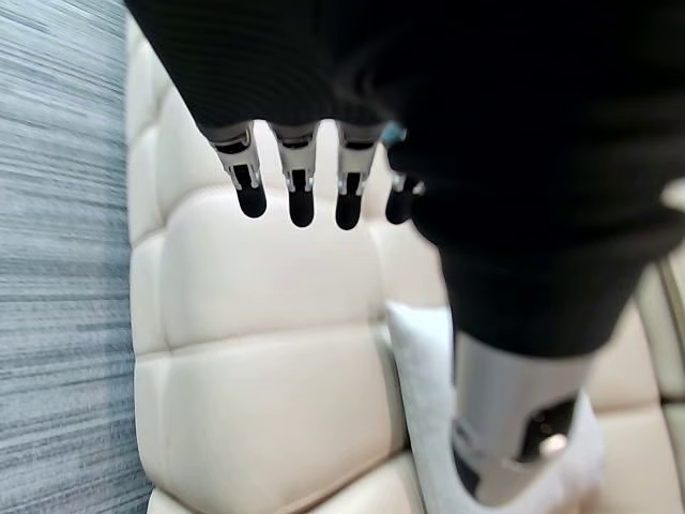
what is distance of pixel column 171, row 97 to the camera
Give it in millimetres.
I'd say 440 mm.
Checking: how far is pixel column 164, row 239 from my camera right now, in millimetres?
I'd say 464 mm.
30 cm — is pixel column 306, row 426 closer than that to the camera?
nope
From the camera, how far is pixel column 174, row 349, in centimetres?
Pixel column 174, row 349 sits about 42.7 cm away.
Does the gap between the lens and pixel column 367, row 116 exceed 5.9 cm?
yep
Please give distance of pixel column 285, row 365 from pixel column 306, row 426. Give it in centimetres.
About 7.4 cm, straight-line.
